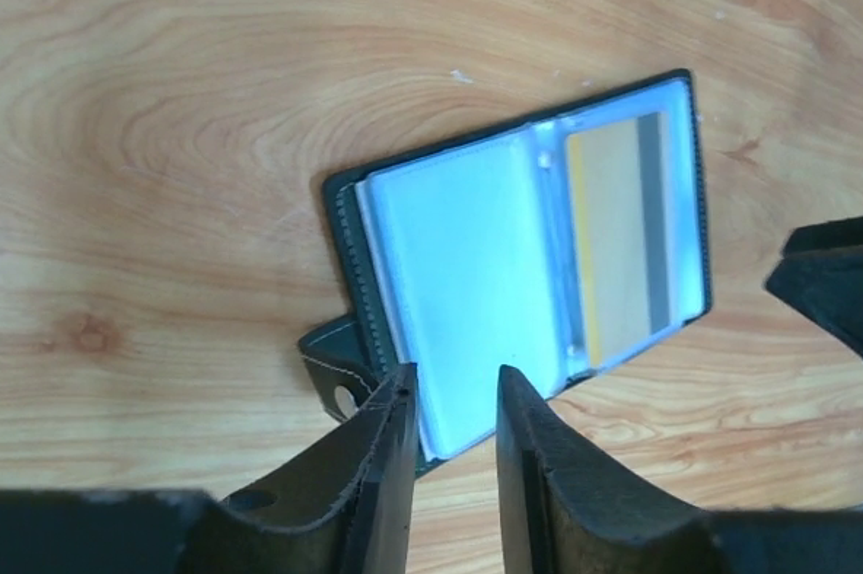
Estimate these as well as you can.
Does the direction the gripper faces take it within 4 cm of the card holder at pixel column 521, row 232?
yes

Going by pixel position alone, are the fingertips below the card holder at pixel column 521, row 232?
yes

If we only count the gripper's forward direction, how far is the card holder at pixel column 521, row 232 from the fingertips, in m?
0.068 m

